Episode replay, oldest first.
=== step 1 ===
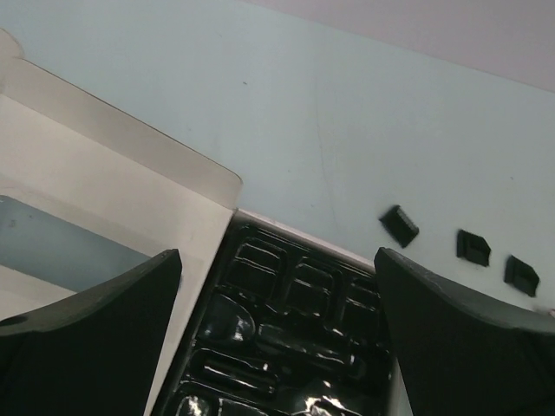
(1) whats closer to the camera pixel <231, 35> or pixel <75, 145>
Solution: pixel <75, 145>
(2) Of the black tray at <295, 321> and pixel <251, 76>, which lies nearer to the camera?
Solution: black tray at <295, 321>
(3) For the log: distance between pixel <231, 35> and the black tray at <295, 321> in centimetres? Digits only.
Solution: 39.2
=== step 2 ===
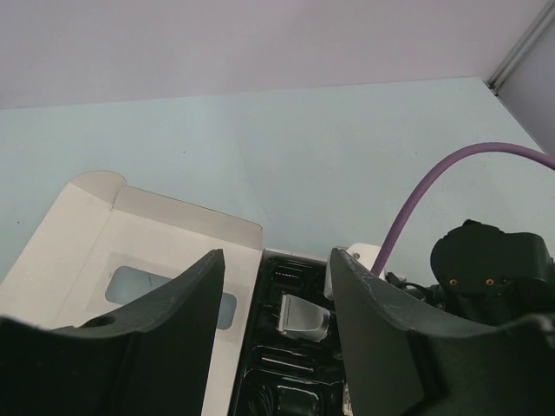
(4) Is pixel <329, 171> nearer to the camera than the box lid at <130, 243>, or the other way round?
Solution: box lid at <130, 243>
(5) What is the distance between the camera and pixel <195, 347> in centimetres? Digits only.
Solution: 10.1
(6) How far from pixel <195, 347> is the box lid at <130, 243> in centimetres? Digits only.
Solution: 35.9
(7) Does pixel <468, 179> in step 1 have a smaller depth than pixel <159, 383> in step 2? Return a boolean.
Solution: False
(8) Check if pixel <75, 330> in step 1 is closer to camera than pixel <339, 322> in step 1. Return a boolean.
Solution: True
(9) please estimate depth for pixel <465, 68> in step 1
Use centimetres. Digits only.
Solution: 62.6
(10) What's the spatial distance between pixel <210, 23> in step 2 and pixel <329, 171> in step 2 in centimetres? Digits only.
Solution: 33.9
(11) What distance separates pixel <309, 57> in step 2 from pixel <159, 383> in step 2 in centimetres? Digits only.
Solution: 73.5
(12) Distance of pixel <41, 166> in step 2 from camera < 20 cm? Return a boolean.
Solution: False
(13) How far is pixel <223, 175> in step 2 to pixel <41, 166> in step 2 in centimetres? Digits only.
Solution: 30.5
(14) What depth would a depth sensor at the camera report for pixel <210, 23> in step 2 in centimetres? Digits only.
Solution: 59.1
